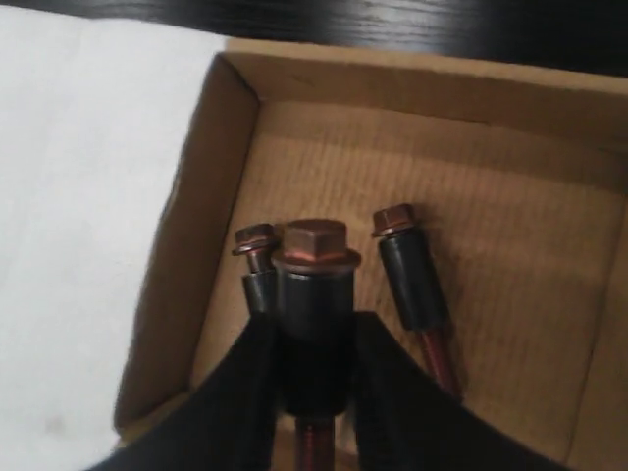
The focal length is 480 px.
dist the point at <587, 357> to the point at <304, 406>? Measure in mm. approx. 118 mm
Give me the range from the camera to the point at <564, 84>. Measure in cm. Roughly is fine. approx. 15 cm
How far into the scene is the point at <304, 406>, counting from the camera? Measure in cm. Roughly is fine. approx. 10 cm
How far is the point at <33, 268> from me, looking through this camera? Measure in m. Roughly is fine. approx. 0.25 m
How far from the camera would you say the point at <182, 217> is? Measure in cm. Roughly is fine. approx. 20 cm
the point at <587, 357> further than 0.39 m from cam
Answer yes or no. no
